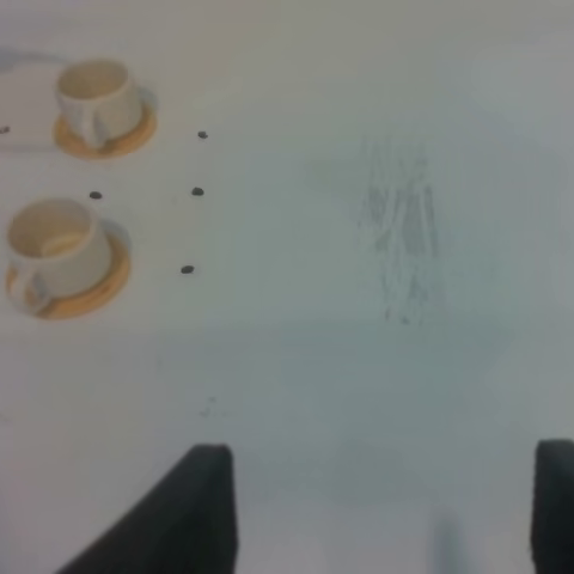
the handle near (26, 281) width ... 2 cm
